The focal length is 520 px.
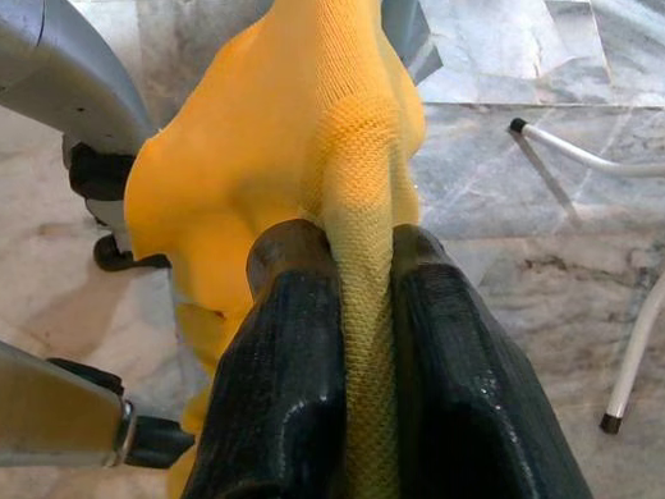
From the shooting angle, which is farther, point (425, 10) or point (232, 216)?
point (425, 10)

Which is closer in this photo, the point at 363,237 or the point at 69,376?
the point at 363,237

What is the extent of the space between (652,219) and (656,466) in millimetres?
457

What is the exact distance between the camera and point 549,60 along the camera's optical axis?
3.749ft

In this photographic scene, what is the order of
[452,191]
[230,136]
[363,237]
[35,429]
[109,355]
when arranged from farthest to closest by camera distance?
[452,191], [109,355], [35,429], [230,136], [363,237]

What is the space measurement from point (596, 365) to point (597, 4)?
0.857 meters

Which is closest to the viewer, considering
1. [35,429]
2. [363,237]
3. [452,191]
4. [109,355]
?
[363,237]

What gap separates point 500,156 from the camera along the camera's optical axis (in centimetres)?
103.4

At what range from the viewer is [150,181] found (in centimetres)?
15.1

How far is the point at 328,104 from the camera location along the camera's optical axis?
0.083 metres

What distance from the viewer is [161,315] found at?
2.737 feet

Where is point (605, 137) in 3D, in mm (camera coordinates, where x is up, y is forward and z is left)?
(234, 1092, -569)

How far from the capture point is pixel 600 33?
119.7 cm

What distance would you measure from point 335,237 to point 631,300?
1.057 metres

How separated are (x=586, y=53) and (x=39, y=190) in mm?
1170

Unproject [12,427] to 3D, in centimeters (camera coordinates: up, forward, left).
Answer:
(-11.7, 33.4, 21.0)

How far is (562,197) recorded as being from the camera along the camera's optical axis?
1.024 meters

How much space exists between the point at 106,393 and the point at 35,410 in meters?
0.104

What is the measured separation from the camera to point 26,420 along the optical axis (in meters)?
0.347

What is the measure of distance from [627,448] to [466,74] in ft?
2.487

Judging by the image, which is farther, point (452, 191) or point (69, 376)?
point (452, 191)

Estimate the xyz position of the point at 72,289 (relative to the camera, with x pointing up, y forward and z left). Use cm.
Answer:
(-6.6, 83.1, 42.4)

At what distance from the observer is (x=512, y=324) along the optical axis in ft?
3.022
